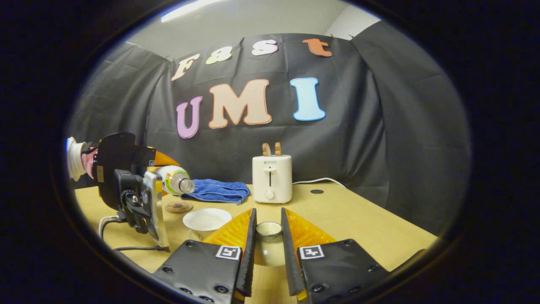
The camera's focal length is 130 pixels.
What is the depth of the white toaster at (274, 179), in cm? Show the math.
Physical span ≈ 12.9 cm
Opposite edges: (252, 179), (291, 179)
Span in pixels = 291 − 252 = 39 px
Distance from the camera = focal length × physical span / span in pixels = 130 × 12.9 / 39 = 43.0 cm
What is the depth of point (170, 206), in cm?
32.2
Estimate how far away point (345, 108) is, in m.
0.60
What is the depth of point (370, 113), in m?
0.54
